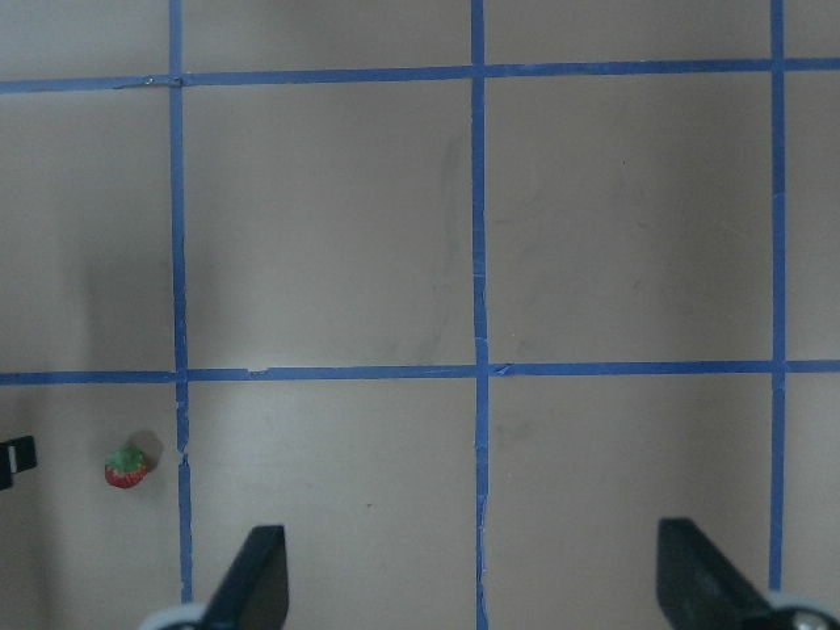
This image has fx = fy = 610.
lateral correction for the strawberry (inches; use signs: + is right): -10
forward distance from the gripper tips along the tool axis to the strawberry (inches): 12
